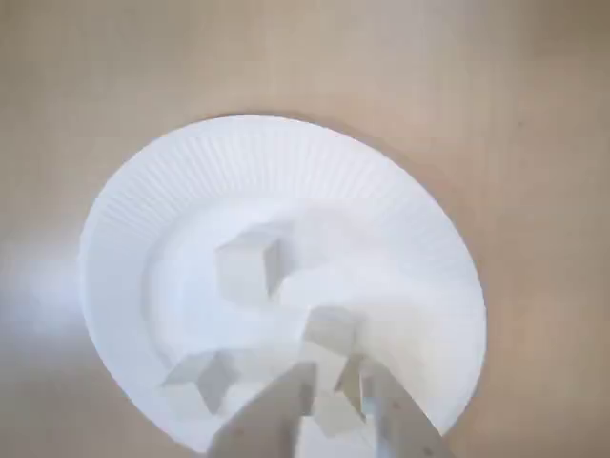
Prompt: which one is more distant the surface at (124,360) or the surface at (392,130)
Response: the surface at (124,360)

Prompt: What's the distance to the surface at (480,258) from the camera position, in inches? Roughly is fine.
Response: 6 inches

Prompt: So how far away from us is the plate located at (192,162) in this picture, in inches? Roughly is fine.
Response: 6 inches

